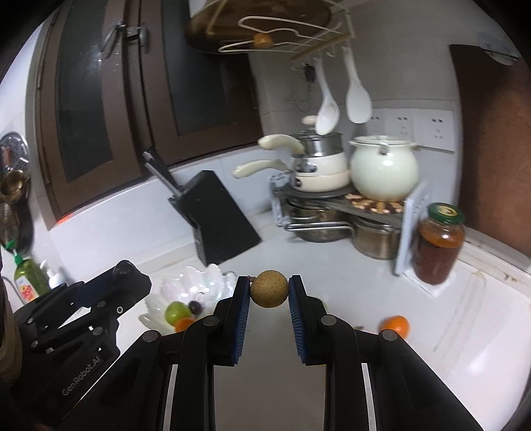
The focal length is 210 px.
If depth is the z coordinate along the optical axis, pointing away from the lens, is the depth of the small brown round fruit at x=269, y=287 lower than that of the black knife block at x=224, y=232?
Yes
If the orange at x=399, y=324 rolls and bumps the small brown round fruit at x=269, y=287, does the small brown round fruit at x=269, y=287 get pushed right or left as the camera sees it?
Left
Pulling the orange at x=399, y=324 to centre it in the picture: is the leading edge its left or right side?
Left
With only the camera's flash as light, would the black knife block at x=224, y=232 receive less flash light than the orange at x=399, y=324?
Yes
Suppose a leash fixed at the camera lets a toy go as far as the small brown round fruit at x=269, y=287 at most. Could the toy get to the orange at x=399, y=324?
No
